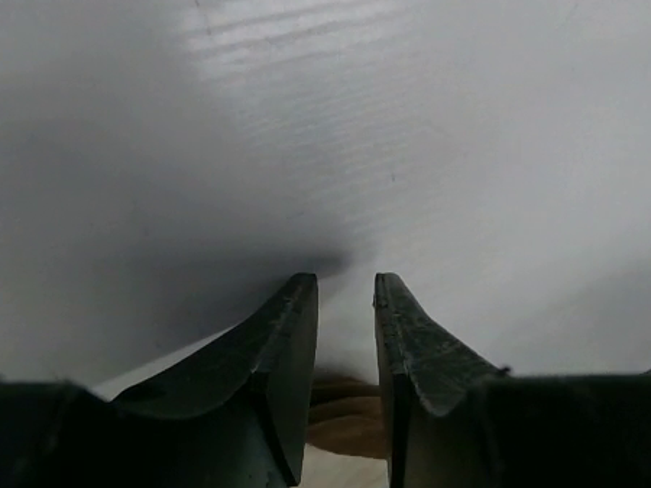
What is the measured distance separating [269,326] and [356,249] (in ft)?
0.177

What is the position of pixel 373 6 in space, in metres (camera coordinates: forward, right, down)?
(0.115, 0.010, -0.049)

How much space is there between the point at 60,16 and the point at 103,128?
0.066 feet

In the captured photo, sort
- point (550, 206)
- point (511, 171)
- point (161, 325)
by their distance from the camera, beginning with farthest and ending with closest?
1. point (550, 206)
2. point (511, 171)
3. point (161, 325)

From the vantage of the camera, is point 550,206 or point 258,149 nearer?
point 258,149

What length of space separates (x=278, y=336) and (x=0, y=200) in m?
0.054

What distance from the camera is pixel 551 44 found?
0.146 m

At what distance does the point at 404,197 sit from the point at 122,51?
0.081 meters

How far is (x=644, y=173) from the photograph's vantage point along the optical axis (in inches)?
8.25

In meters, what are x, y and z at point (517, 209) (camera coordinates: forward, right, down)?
(0.181, 0.063, -0.011)

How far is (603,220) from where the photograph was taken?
21.4 cm

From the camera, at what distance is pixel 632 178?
0.207 meters

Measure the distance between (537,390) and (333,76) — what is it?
9.8cm

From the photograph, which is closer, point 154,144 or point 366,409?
point 154,144

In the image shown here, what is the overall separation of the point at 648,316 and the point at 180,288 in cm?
26.7

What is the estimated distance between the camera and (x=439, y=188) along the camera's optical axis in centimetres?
15.7

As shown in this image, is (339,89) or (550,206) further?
(550,206)

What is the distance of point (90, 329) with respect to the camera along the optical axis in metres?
0.127

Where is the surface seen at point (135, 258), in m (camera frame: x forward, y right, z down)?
(0.123, -0.040, 0.003)

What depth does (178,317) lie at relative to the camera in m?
0.138

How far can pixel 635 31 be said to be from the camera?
0.525 ft

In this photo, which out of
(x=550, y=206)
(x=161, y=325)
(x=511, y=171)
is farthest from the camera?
(x=550, y=206)

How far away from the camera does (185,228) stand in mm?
124
